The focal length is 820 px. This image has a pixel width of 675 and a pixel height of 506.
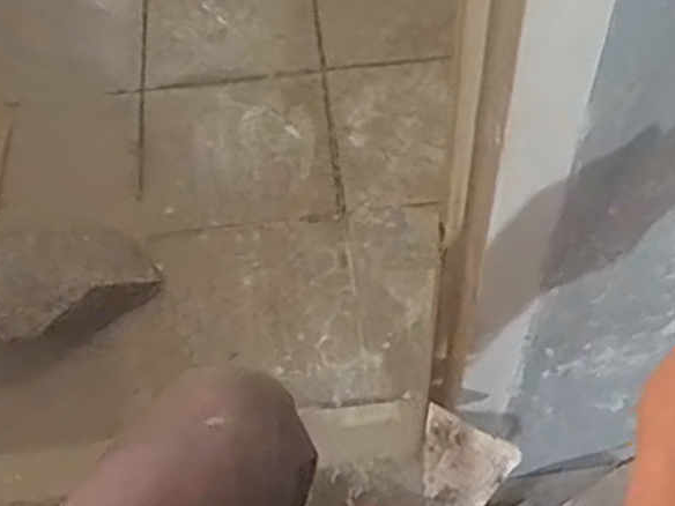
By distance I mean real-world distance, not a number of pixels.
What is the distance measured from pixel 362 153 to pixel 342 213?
0.383ft

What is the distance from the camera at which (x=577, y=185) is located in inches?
17.63

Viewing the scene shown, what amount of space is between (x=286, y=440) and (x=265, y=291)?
16.93 inches

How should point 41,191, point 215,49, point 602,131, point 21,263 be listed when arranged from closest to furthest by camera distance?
point 602,131 < point 21,263 < point 41,191 < point 215,49

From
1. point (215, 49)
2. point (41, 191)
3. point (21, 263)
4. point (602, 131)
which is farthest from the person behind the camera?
point (215, 49)

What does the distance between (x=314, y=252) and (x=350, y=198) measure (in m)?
0.107

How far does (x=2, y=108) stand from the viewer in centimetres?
121.3

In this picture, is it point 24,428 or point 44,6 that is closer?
point 24,428

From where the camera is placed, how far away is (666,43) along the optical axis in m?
0.368

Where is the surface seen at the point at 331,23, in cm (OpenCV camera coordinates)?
(-1.1, -39.7, 142.8)

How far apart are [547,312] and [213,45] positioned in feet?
3.284

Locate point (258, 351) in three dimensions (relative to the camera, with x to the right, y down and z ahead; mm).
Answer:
(-99, 124, 1039)

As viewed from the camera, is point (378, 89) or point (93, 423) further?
point (378, 89)

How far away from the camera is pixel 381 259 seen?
113.7cm

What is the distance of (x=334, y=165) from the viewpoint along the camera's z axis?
125.1 cm

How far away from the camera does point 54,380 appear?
105.9 cm

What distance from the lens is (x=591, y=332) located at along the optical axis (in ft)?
1.957

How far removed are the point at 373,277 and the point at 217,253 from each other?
8.79 inches

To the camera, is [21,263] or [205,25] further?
[205,25]

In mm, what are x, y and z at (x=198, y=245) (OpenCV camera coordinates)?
(-196, -11, 1169)

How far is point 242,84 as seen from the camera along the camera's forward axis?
1.335 metres

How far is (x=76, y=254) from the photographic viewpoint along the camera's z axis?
105.0cm

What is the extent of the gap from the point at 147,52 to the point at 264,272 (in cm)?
50.0
